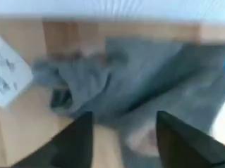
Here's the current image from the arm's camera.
1. What distance separates the crumpled grey garment seen at (155, 88) from the camera?
a) 176 mm b) 98 mm c) 313 mm
a
2. i need the depth for the spot at (179, 24)
a) 197 mm b) 399 mm
a
3. Work out how far the spot at (176, 85) is from the camera's viewpoint.
a) 173 mm b) 368 mm c) 781 mm d) 1659 mm
a
4. Tell me how far into the scene the spot at (67, 55) sits, measured from the camera.
a) 103 mm b) 180 mm
b
5. I want to know how far the spot at (176, 85) is from the crumpled grey garment seen at (155, 88).
15 mm.
6. What's the z-distance of the spot at (56, 65) from the camera?
a) 34 mm b) 70 mm c) 146 mm
c
